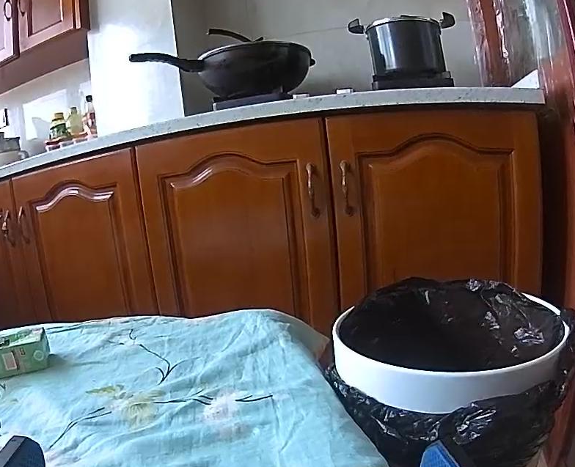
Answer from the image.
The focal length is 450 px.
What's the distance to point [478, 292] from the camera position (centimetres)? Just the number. 42
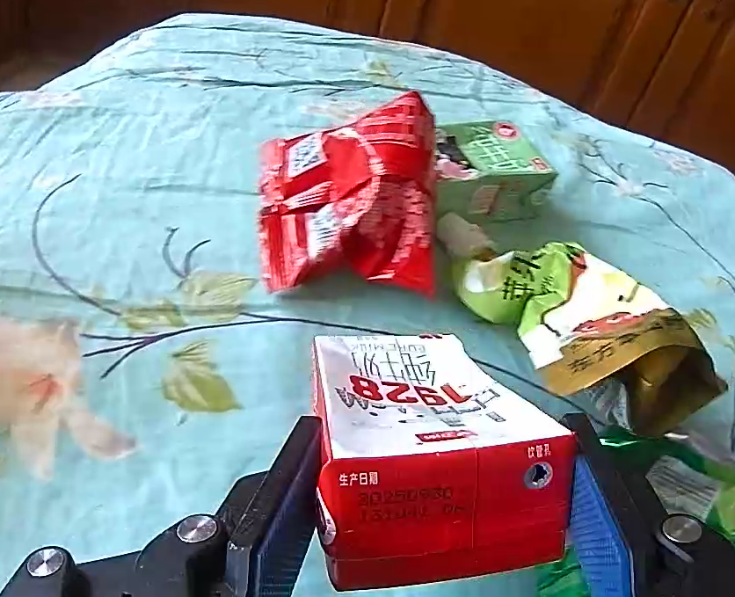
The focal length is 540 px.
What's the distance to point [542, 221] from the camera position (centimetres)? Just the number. 28
